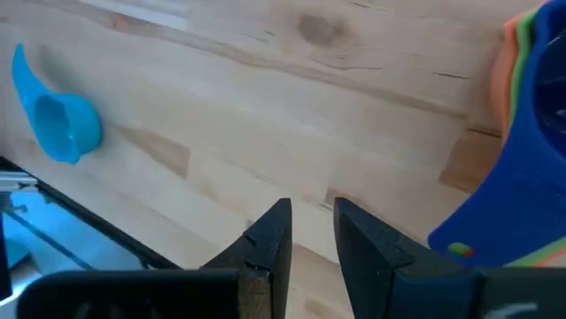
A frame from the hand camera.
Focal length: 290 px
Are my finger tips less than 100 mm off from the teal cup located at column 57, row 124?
no
